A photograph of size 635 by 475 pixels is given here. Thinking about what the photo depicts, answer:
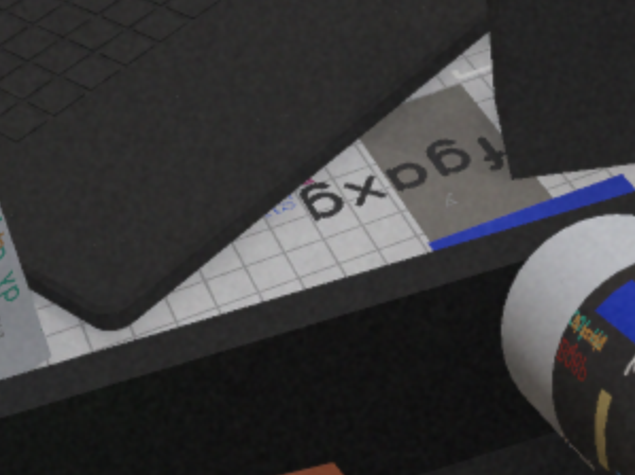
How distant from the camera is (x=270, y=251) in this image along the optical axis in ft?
1.842

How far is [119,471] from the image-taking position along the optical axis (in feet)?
1.435

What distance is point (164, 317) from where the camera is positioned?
544 millimetres

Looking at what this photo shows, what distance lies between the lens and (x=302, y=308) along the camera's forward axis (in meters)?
0.428

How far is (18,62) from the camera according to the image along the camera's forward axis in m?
0.648
